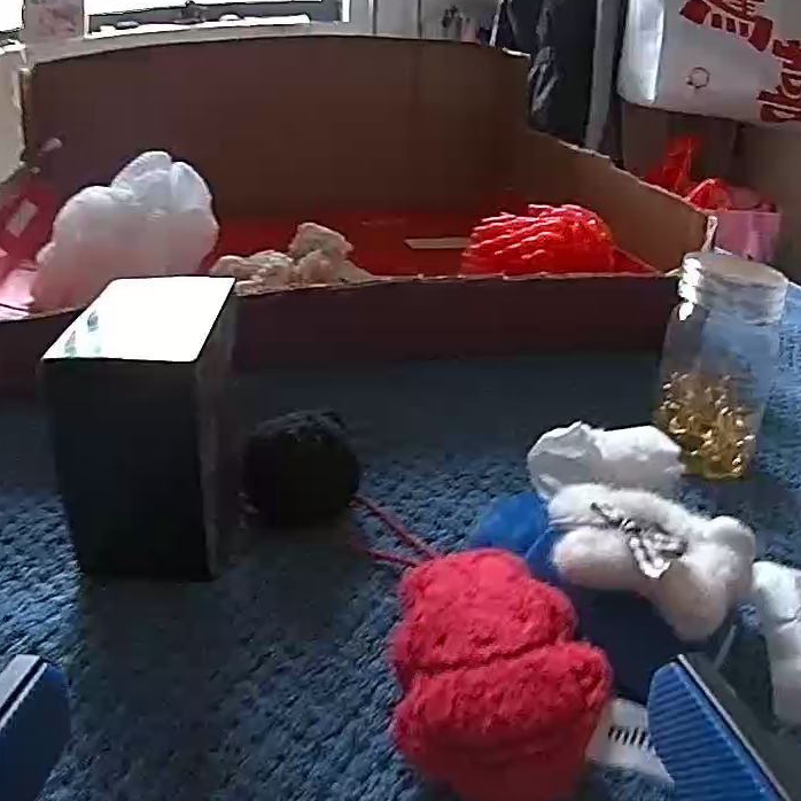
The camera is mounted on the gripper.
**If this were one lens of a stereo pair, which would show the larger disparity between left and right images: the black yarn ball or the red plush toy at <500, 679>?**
The red plush toy

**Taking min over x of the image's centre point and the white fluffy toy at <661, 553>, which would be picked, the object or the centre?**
The centre

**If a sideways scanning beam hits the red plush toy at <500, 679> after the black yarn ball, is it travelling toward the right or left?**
Right

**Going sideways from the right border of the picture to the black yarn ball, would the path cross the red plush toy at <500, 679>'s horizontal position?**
Yes

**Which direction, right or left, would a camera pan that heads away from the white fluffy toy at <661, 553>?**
Left

